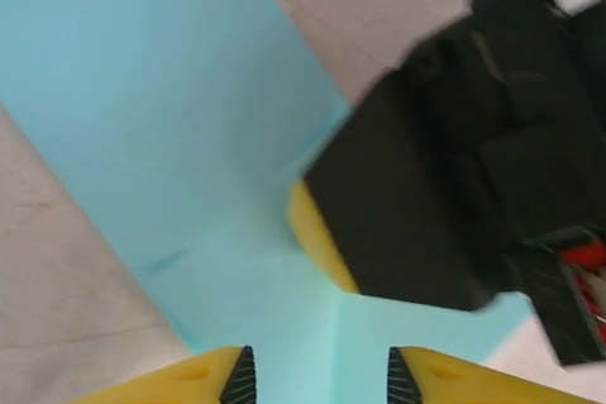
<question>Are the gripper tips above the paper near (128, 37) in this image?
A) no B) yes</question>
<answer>A</answer>
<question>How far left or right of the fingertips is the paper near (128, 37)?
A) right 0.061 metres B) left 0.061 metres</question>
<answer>B</answer>
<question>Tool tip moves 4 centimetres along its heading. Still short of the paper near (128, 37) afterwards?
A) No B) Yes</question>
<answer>B</answer>
